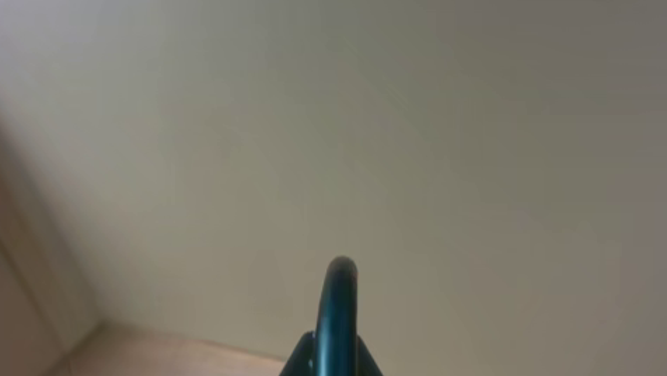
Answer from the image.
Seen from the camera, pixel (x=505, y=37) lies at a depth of 0.450 m.
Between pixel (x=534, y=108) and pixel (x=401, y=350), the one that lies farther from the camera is pixel (x=401, y=350).
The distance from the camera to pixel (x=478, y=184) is 0.545 m.
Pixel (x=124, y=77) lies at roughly 0.675 m from the camera.
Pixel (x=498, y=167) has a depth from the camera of 0.525 m.
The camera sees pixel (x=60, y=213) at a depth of 0.928 m.
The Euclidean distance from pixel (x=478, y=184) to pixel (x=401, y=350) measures 0.343 m.
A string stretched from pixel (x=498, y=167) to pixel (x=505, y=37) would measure 0.148 m.
